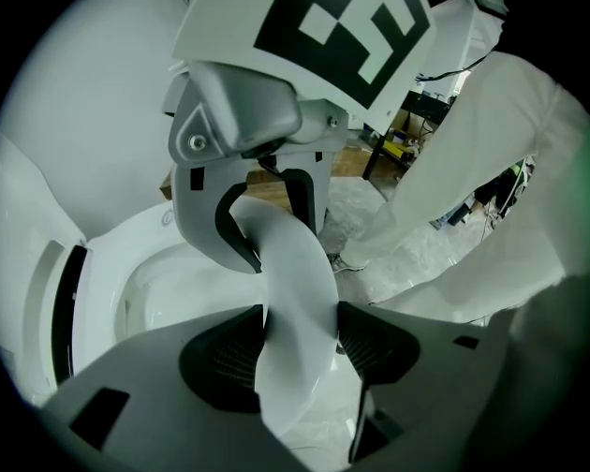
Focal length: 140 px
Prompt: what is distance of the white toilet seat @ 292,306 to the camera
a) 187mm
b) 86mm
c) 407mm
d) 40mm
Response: b) 86mm

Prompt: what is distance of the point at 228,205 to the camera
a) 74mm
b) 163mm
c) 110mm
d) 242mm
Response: a) 74mm

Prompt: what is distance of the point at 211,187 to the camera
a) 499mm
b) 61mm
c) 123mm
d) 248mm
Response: b) 61mm

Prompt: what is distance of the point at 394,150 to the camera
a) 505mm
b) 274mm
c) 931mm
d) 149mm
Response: c) 931mm

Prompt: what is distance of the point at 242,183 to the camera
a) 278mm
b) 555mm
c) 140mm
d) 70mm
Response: d) 70mm

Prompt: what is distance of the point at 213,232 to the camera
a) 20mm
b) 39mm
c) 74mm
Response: c) 74mm

